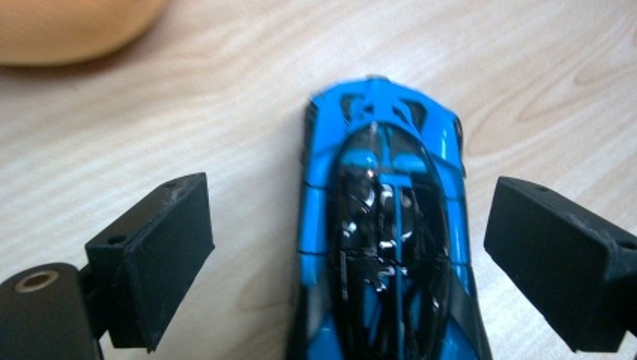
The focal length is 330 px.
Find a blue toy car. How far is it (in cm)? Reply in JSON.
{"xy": [388, 300], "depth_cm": 10.1}
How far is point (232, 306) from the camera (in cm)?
12.7
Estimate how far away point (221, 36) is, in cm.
17.9
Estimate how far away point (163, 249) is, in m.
0.07
